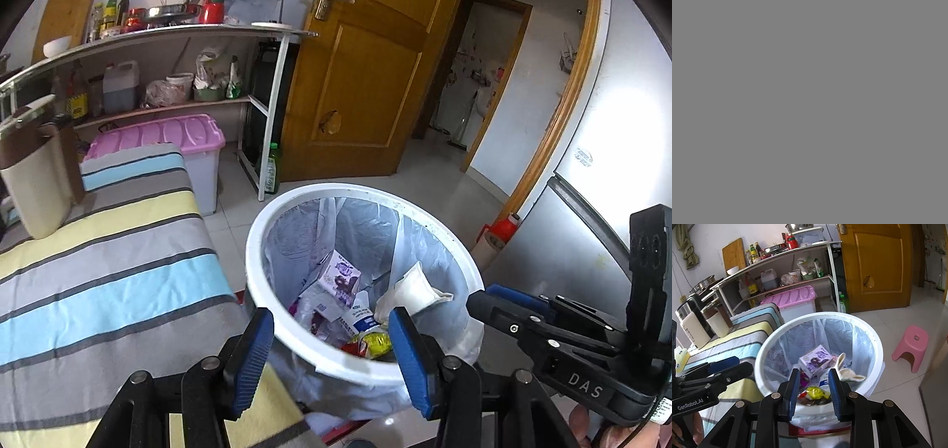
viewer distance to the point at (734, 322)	44 cm
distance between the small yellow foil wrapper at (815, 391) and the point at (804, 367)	7 cm
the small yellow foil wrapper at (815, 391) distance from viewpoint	22 cm
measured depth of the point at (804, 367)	27 cm
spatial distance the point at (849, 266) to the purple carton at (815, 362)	97 cm
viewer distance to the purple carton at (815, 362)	28 cm
